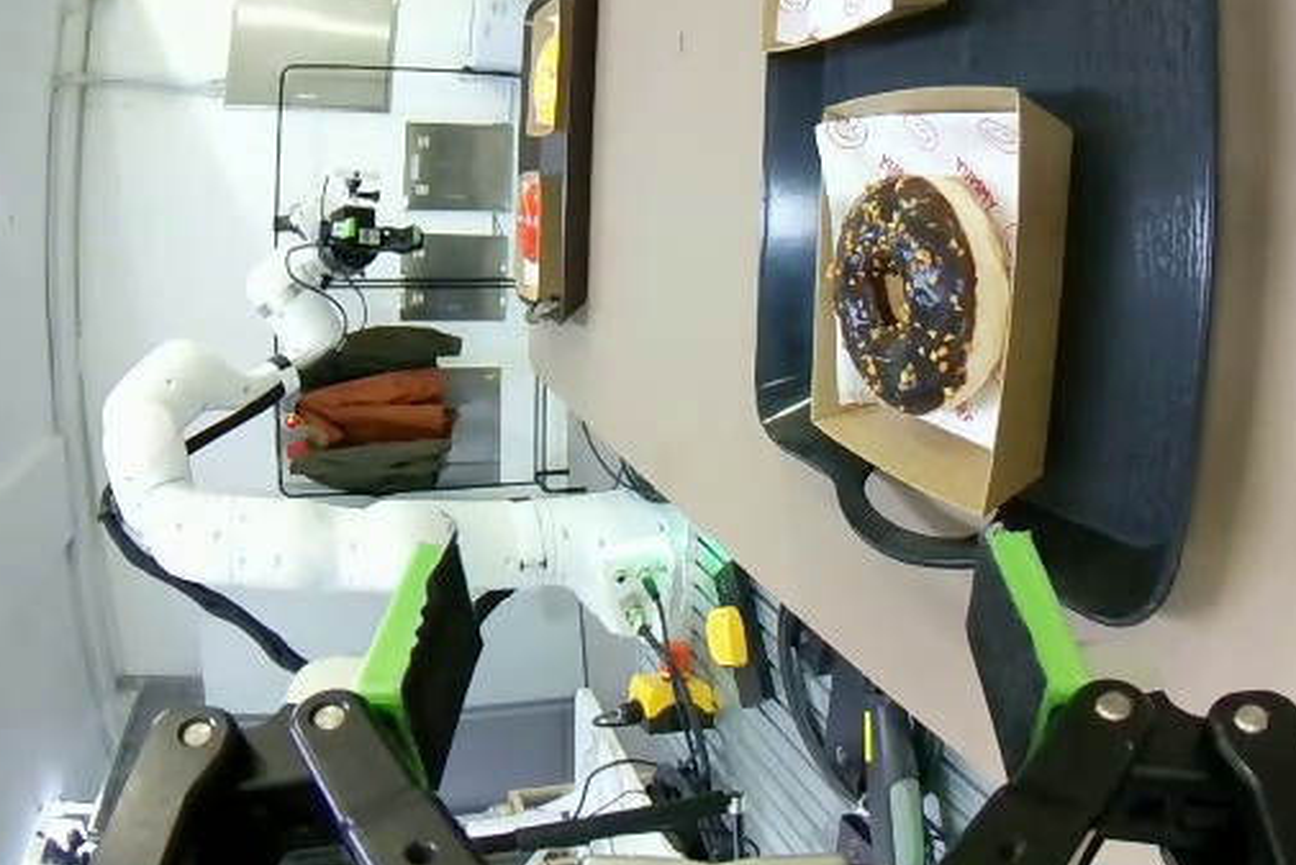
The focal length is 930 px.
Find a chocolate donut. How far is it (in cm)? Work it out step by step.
Location: (917, 270)
Endpoints: (893, 181), (949, 405)
Apparent size = sqrt((949 - 893)^2 + (405 - 181)^2) = 231 px
True size ≈ 8.9 cm
Depth = focal length * true size / apparent size = 930 * 8.9 / 231 = 35.8 cm
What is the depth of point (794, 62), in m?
0.477
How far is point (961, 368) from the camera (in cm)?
32.3
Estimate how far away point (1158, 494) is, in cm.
27.0
